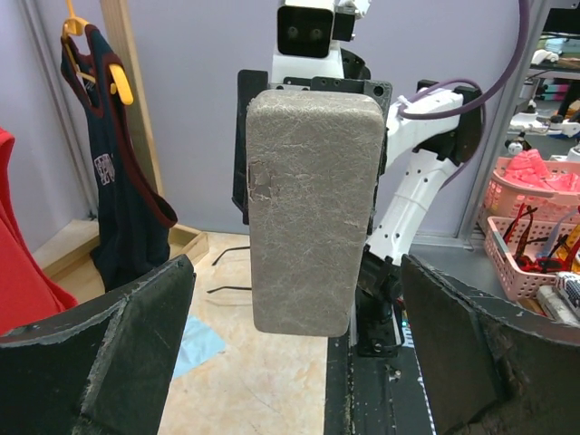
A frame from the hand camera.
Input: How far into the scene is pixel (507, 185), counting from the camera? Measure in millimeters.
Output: 791
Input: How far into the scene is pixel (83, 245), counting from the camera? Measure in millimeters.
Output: 788
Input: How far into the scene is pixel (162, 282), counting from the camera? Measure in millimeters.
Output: 116
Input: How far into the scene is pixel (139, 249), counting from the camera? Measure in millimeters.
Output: 639
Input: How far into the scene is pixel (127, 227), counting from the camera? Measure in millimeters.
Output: 625
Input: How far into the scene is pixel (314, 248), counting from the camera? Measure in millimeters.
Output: 200
